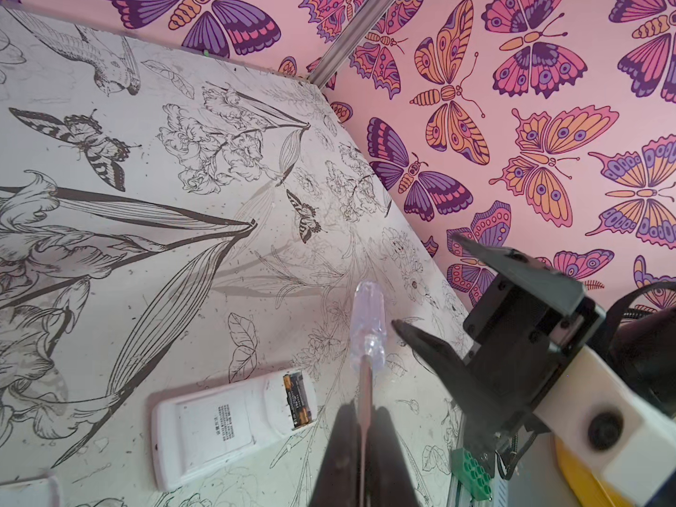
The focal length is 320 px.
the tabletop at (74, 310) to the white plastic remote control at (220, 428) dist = 13.6 cm
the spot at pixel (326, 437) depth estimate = 34.6 cm
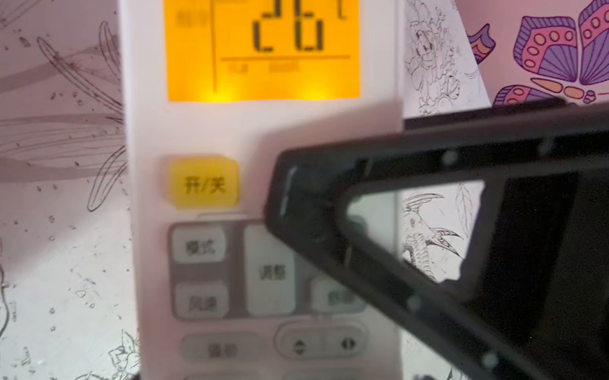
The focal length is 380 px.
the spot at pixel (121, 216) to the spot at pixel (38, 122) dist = 5.0 cm
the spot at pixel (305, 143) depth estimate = 7.2 cm
